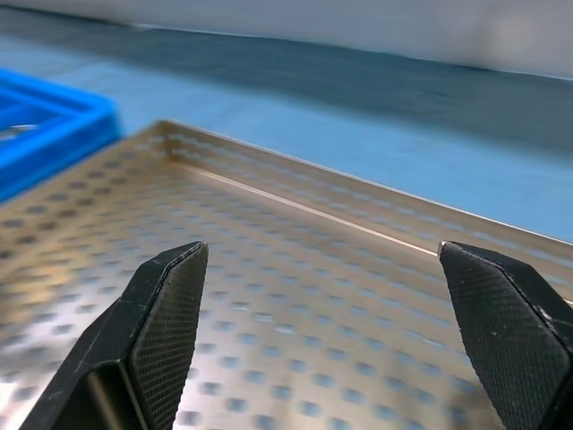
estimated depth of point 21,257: 21.6 centimeters
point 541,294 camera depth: 6.7 centimeters
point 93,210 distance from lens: 25.1 centimeters
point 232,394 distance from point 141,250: 11.7 centimeters
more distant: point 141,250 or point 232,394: Point 141,250
